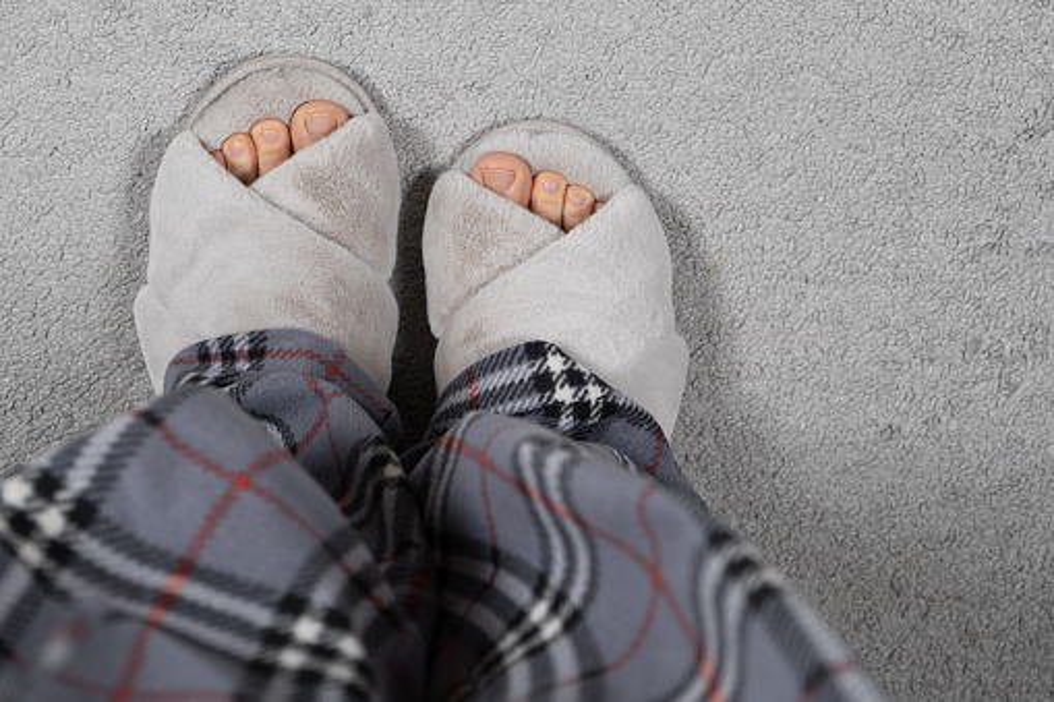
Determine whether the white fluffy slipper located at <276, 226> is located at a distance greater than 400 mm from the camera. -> Yes
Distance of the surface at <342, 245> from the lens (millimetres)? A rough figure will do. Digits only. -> 589
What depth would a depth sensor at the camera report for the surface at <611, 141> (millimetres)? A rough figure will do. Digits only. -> 614
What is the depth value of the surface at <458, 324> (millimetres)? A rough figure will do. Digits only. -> 591
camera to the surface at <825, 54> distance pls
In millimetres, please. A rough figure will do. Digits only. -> 614
